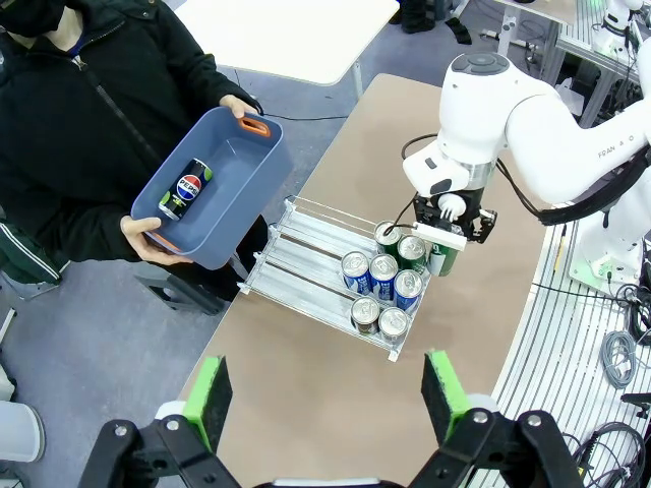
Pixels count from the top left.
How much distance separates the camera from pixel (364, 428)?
approximately 66.5 centimeters
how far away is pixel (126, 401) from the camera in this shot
approximately 163.1 centimeters
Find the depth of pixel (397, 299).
approximately 65.4 centimeters
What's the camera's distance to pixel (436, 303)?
approximately 74.5 centimeters
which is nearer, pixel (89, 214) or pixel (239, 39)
pixel (89, 214)
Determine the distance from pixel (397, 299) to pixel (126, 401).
approximately 171.4 centimeters
